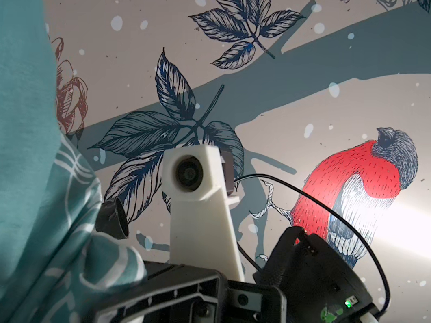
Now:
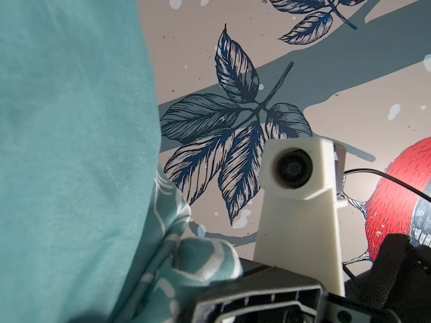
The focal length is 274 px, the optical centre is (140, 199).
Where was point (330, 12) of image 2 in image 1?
[253, 42]
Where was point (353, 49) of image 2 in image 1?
[273, 75]
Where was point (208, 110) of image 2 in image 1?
[151, 126]
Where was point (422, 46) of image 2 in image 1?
[327, 75]
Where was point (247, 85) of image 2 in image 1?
[185, 104]
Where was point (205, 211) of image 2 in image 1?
[152, 223]
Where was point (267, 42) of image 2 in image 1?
[201, 65]
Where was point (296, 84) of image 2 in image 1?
[228, 104]
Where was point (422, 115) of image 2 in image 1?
[331, 134]
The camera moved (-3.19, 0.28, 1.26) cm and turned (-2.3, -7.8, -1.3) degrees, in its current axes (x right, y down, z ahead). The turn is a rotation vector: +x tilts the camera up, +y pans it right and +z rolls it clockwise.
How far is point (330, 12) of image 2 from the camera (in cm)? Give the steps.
Match in image 1: (253, 42)
Lens distortion: small, but non-square pixels can throw off triangulation
Depth by eye ≈ 44.6 cm
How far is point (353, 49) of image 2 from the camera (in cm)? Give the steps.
Match in image 1: (273, 75)
Lens distortion: small, but non-square pixels can throw off triangulation
Depth by eye ≈ 44.8 cm
